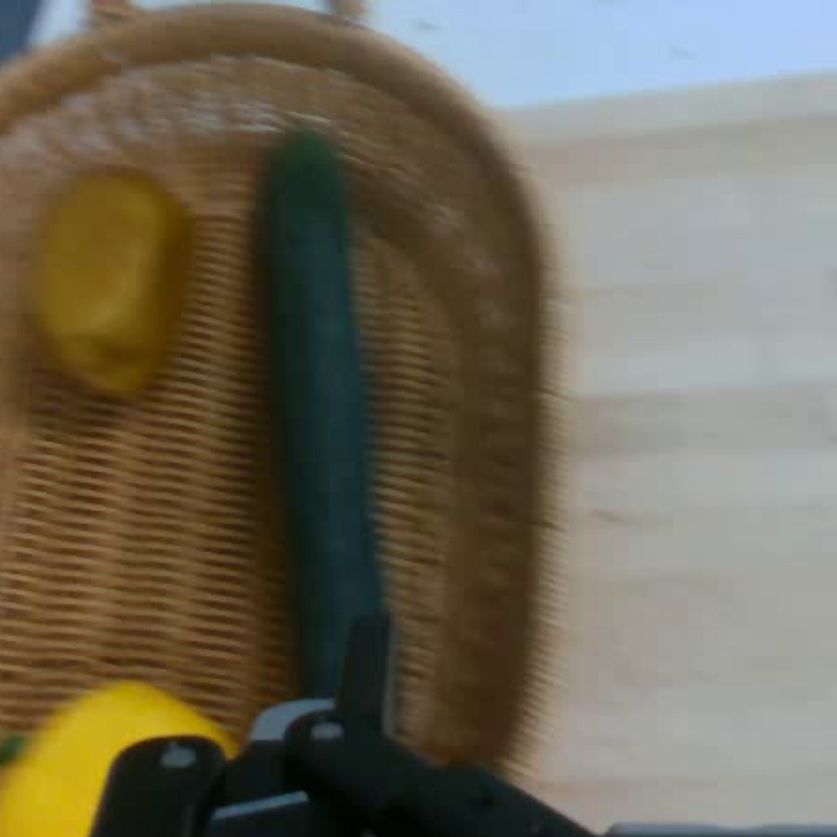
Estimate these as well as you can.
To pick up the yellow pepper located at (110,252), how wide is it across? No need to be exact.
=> 57 millimeters.
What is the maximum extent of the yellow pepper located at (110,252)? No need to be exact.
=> 82 millimeters.
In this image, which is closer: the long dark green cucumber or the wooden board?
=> The long dark green cucumber.
